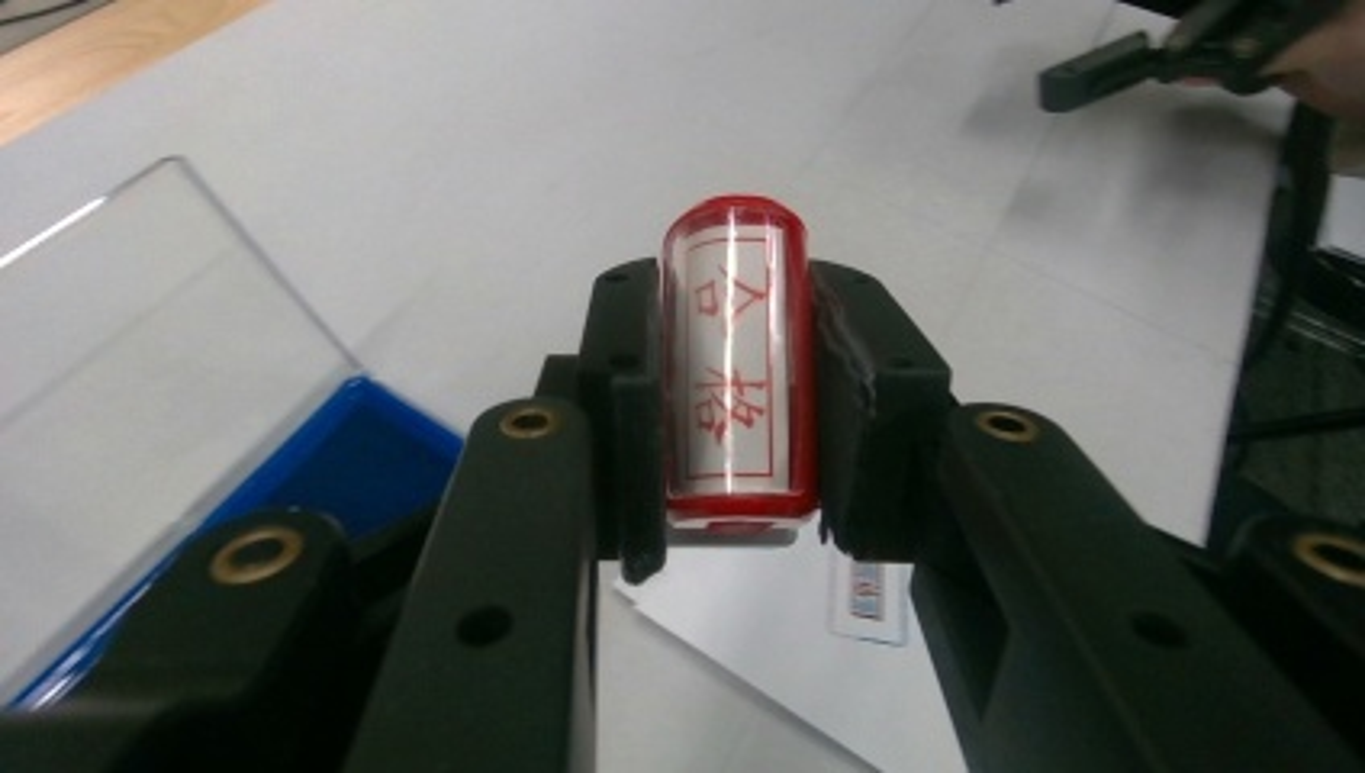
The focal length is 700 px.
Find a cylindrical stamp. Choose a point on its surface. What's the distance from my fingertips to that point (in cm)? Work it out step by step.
Where the fingertips would meet: pixel (713, 356), depth ≈ 10.8 cm
Cylindrical stamp: pixel (732, 365), depth ≈ 10.1 cm
Ahead = object depth - fingertip depth = 10.1 - 10.8 = -0.7 cm
Right of the fingertips ≈ 0.2 cm
Down from the fingertips ≈ 0.2 cm
Total distance = sqrt(ahead^2 + right^2 + down^2) = sqrt((-0.7)^2 + 0.2^2 + 0.2^2) = 0.8 cm
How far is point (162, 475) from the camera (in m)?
0.231
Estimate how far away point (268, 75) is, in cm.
33.7
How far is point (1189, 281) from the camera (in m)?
0.308
